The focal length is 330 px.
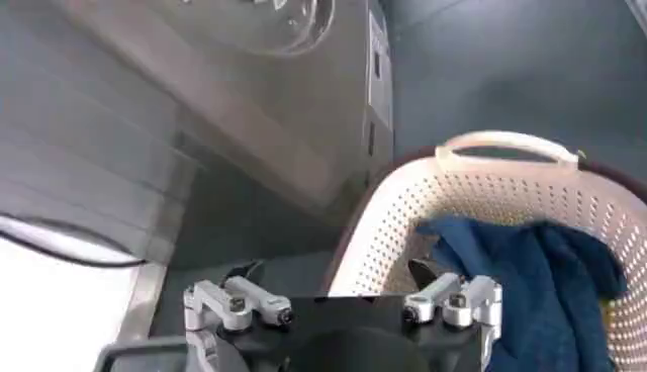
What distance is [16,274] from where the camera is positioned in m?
0.71

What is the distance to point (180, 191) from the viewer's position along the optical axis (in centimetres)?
49.0

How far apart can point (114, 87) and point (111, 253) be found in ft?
2.34

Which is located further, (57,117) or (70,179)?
(70,179)

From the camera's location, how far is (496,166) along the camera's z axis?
0.36 m

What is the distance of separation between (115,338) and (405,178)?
86.5cm

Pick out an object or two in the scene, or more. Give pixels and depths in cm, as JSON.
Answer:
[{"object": "dryer", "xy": [233, 100], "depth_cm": 37.5}, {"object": "basket", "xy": [505, 192], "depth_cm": 39.0}]

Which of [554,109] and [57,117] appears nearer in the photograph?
[57,117]

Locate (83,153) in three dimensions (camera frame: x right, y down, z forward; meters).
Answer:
(-0.300, -0.046, 0.412)

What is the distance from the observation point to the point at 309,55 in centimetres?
50.0

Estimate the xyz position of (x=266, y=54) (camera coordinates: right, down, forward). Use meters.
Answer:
(-0.074, -0.174, 0.424)

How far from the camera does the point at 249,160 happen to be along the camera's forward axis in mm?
405

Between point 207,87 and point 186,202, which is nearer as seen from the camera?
point 207,87

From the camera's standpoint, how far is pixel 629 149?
0.46 meters

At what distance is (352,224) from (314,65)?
0.845 ft

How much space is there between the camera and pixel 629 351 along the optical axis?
32.6cm

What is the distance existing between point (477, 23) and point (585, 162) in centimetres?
55.6

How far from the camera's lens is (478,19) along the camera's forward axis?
2.365 ft
